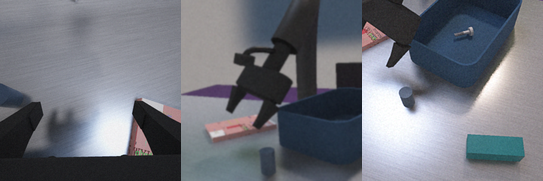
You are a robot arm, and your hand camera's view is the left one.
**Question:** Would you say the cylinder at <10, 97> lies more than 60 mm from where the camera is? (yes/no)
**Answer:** yes

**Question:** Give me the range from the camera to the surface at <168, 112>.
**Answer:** 212 mm

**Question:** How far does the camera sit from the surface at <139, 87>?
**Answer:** 229 mm

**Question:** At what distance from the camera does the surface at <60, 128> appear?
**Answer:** 186 mm

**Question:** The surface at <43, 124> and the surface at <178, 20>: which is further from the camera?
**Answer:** the surface at <178, 20>

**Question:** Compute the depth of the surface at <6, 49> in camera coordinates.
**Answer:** 198 mm

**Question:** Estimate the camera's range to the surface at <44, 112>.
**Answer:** 187 mm

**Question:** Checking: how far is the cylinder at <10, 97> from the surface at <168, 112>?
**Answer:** 267 mm

